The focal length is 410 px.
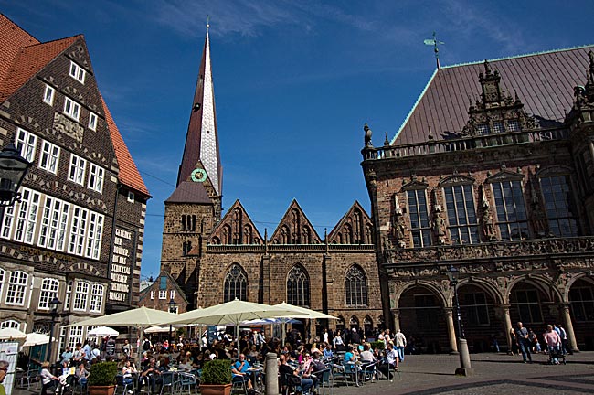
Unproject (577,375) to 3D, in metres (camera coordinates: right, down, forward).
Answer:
(7.62, 4.84, 11.27)

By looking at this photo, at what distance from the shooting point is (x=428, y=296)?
2248cm

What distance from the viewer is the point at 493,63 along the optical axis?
98.9ft

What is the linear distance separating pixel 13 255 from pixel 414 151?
68.8ft

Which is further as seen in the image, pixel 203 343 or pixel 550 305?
pixel 203 343

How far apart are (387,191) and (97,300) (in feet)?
56.6

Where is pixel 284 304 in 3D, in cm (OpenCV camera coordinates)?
(-48, 417, 1609)

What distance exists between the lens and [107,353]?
20.7m

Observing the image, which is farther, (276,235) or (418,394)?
(276,235)

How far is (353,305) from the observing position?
1550 inches

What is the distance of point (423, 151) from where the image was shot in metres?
24.2

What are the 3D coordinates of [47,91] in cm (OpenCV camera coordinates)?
(-1261, -532, 2089)

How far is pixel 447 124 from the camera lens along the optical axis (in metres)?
26.2

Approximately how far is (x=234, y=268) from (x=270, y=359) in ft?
104

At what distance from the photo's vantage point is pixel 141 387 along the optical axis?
1288 centimetres

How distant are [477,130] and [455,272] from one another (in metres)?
12.9

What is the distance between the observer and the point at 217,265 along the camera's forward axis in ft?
131

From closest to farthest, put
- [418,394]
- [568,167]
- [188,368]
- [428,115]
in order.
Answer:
1. [418,394]
2. [188,368]
3. [568,167]
4. [428,115]

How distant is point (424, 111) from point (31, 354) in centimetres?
2611

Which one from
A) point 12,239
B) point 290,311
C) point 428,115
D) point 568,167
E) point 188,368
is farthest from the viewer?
point 428,115

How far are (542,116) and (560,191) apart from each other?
5.36 m

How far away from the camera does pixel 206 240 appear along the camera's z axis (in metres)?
40.9

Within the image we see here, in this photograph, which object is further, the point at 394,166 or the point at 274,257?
the point at 274,257
